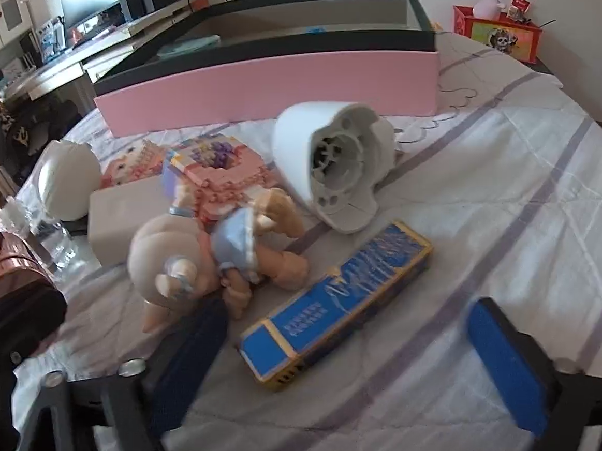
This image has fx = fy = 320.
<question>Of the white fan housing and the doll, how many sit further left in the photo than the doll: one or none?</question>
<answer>none</answer>
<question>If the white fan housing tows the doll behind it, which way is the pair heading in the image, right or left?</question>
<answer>right</answer>
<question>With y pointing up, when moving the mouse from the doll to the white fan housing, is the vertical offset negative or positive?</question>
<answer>positive</answer>
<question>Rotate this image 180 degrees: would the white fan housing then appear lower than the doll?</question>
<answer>yes</answer>
